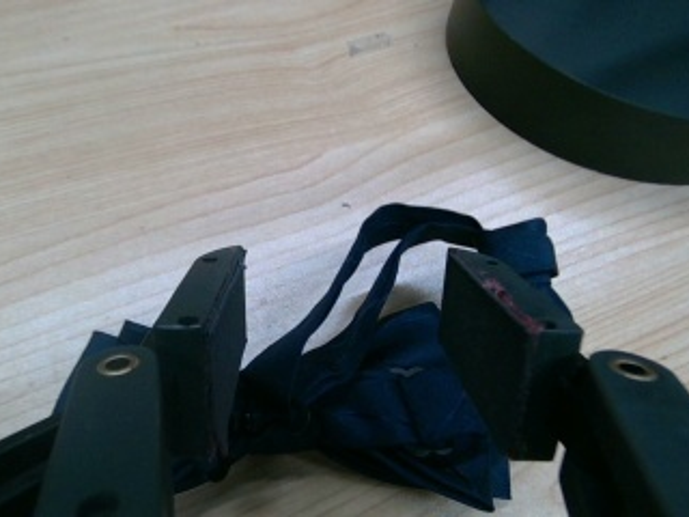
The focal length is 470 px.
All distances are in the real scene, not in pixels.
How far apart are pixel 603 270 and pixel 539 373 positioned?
109 mm

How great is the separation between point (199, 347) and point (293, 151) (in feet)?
0.391

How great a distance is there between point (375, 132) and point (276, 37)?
0.231 feet

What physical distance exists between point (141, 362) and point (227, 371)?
0.063 ft

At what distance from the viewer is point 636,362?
7.0 centimetres

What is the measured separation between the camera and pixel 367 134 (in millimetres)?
184

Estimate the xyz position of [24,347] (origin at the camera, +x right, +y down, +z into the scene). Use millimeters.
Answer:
(-93, 26, 127)

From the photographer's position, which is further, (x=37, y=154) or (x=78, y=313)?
(x=37, y=154)

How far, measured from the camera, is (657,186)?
186mm

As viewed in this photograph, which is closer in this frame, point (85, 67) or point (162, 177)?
point (162, 177)

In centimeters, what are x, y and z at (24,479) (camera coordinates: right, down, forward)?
(-4.2, 2.9, 5.7)

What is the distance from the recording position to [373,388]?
11.5 cm

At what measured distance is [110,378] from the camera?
6.1 cm

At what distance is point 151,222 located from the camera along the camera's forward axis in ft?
0.502

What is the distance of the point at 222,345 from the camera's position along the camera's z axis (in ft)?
0.257

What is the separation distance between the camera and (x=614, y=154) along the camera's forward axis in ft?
0.584
